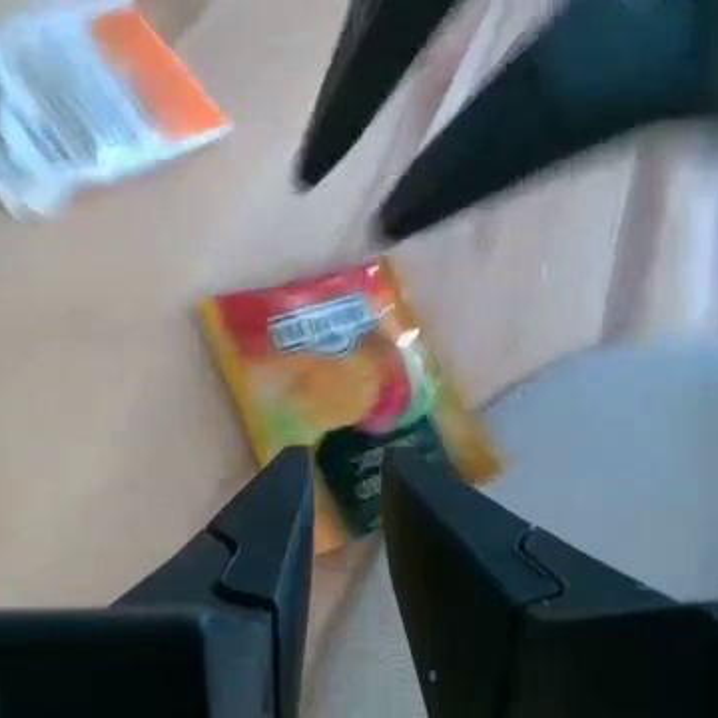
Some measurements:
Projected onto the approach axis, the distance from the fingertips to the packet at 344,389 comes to 0.067 meters.
